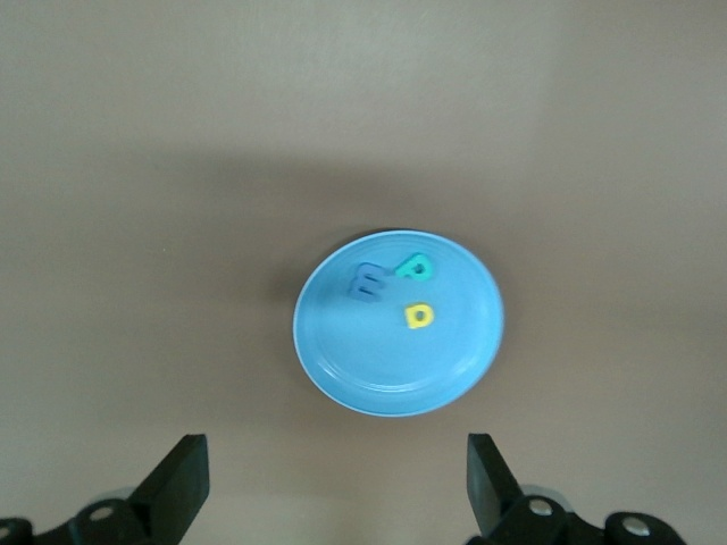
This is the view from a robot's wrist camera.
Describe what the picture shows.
A round blue plate holding a blue letter E, a green letter A and a yellow letter D sits on a plain beige surface, with two black gripper fingers at the bottom edge.

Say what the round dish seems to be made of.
It seems to be made of plastic.

Give me the direct distance from the blue plate at (375, 363) to the point at (701, 73). Measure in meters.
0.388

Camera distance of the point at (678, 131) in meters?
0.390

What's the straight distance from the point at (336, 395) over to the point at (378, 183) in meters?
0.210

